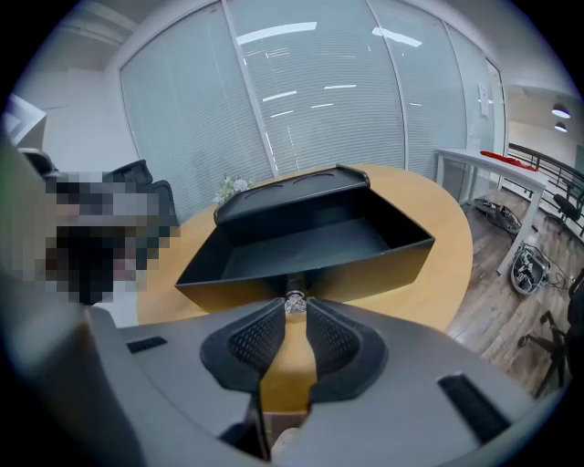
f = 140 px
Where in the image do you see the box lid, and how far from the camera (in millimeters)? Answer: (292, 196), 193 millimetres
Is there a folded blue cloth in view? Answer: no
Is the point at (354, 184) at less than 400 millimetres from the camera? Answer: yes
